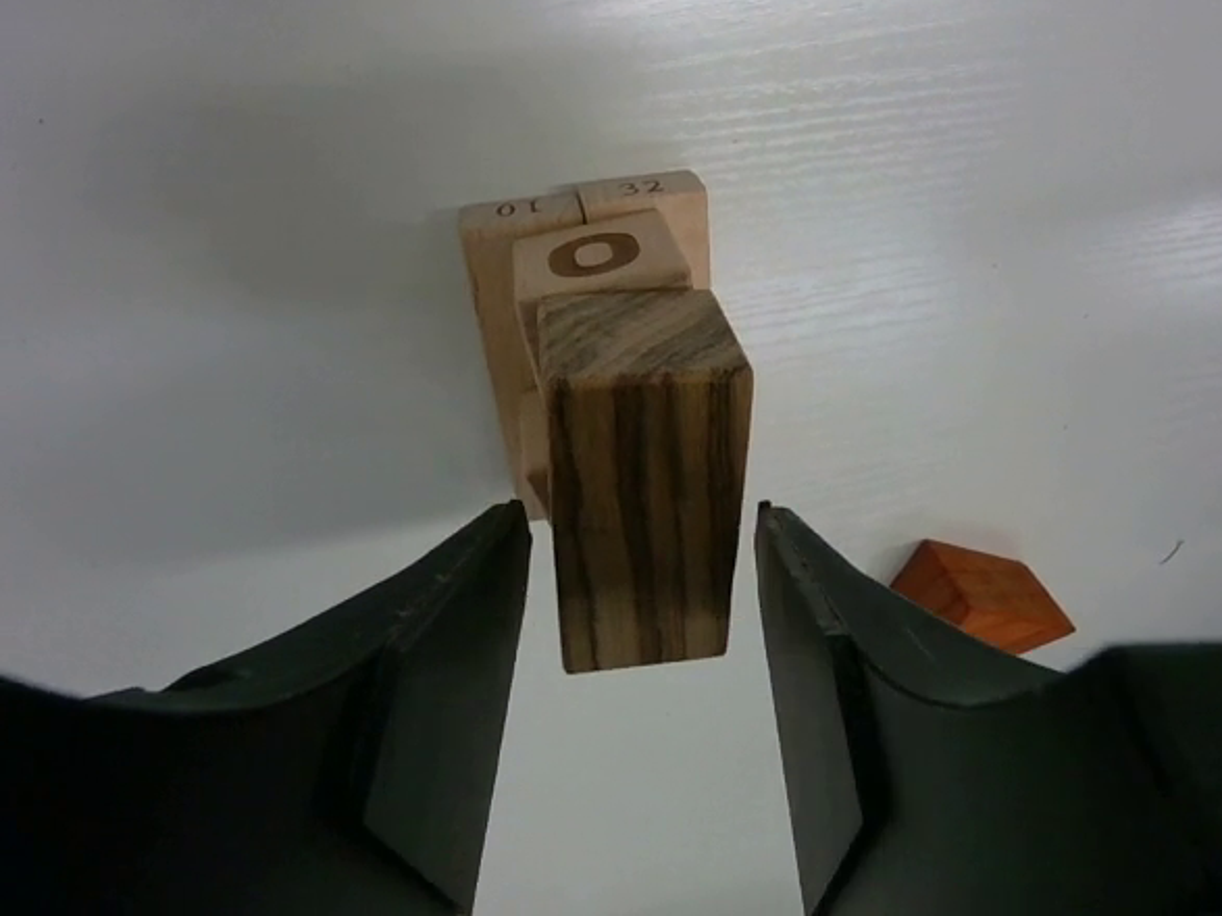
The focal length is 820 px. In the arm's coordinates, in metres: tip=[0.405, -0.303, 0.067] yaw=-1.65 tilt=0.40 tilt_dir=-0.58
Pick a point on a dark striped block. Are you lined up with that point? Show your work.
Dark striped block: pixel (644, 502)
Going straight down, the gripper lands at: (636, 518)
Gap right in the picture ≈ -0.001 m
Gap up in the picture ≈ 0.018 m
Picture right, in the arm's axes = (cos(yaw), sin(yaw)) = (cos(-1.65), sin(-1.65)) = (-0.079, -0.997)
Picture up, in the arm's axes = (-sin(yaw), cos(yaw)) = (0.997, -0.079)
Move = gap right * picture right + gap up * picture up = -0.001 * (-0.079, -0.997) + 0.018 * (0.997, -0.079) = (0.018, 0.000) m
Target = tip + move = (0.405, -0.303) + (0.018, 0.000) = (0.423, -0.303) m
Distance to move = sqrt(0.018^2 + 0.000^2) = 0.018 m
Lined up (within 0.02 m)? 0.018 < 0.02, so yes
